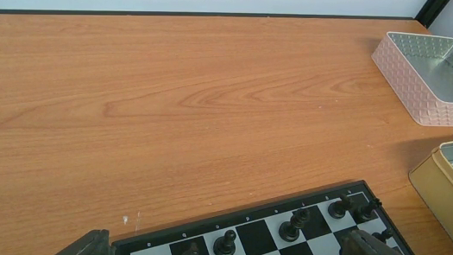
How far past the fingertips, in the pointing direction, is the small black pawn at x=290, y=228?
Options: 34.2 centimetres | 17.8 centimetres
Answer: 17.8 centimetres
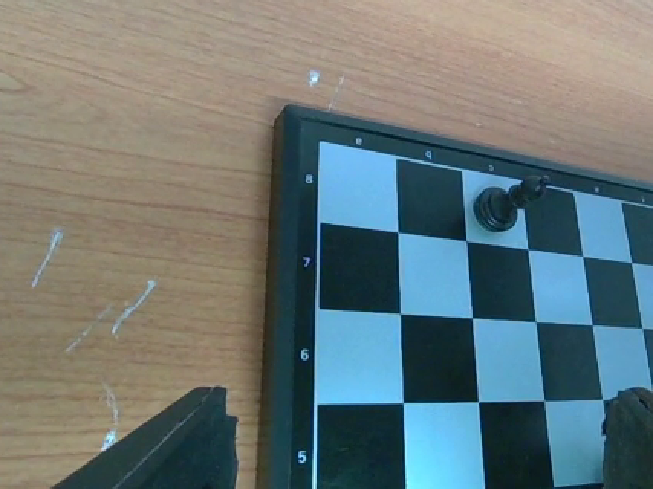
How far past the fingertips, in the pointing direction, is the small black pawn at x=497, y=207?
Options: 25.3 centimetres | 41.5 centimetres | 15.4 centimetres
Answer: 15.4 centimetres
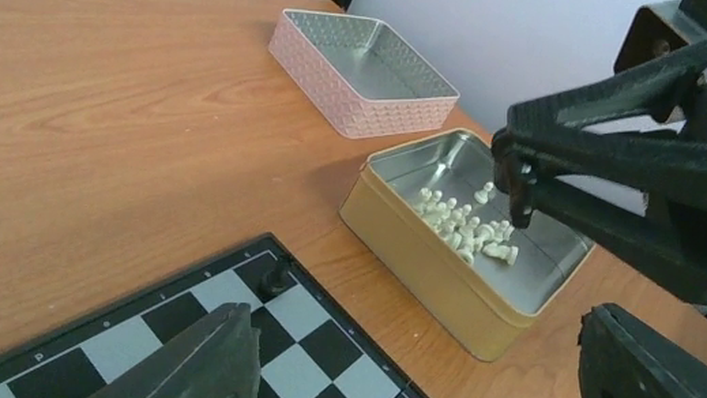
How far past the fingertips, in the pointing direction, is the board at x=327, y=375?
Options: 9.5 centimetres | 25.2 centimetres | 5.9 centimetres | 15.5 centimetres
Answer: 15.5 centimetres
